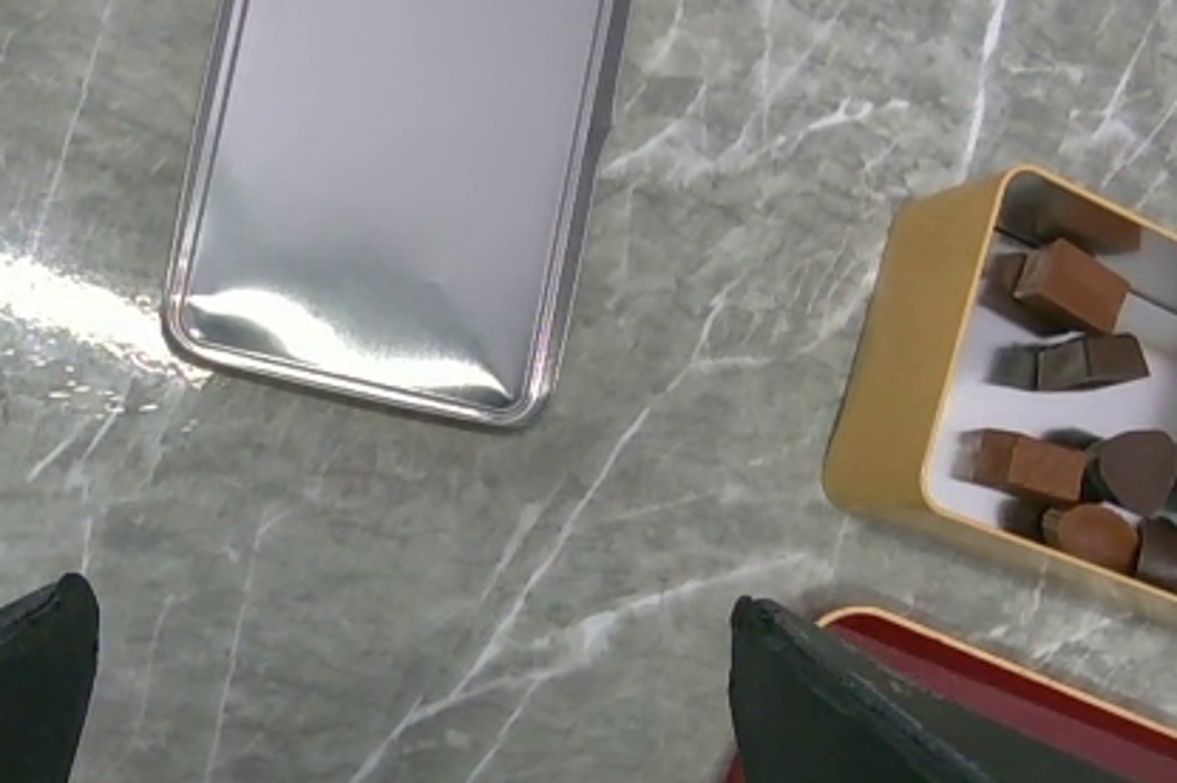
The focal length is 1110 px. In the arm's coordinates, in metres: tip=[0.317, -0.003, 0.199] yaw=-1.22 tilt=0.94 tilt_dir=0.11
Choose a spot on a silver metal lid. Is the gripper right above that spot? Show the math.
Silver metal lid: pixel (401, 109)
Where the gripper would land: (242, 554)
Error right in the picture ≈ 0.045 m
Error up in the picture ≈ 0.136 m
Picture right, in the arm's axes = (cos(yaw), sin(yaw)) = (cos(-1.22), sin(-1.22)) = (0.344, -0.939)
Picture up, in the arm's axes = (-sin(yaw), cos(yaw)) = (0.939, 0.344)
Move = error right × picture right + error up × picture up = 0.045 × (0.344, -0.939) + 0.136 × (0.939, 0.344) = (0.143, 0.005) m
Goal = tip + move = (0.317, -0.003) + (0.143, 0.005) = (0.460, 0.002) m
Length of the move = √(0.143² + 0.005²) = 0.143 m
Lined up (within 0.02 m)? 0.143 ≥ 0.02, so no
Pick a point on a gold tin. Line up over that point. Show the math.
Gold tin: pixel (883, 407)
Where the gripper would land: (242, 554)
Error right in the picture ≈ 0.203 m
Error up in the picture ≈ 0.048 m
Picture right, in the arm's axes = (cos(yaw), sin(yaw)) = (cos(-1.22), sin(-1.22)) = (0.344, -0.939)
Picture up, in the arm's axes = (-sin(yaw), cos(yaw)) = (0.939, 0.344)
Move = error right × picture right + error up × picture up = 0.203 × (0.344, -0.939) + 0.048 × (0.939, 0.344) = (0.115, -0.174) m
Goal = tip + move = (0.317, -0.003) + (0.115, -0.174) = (0.432, -0.177) m
Length of the move = √(0.115² + (-0.174)²) = 0.209 m
Lined up already (within 0.02 m)? 0.209 ≥ 0.02, so no
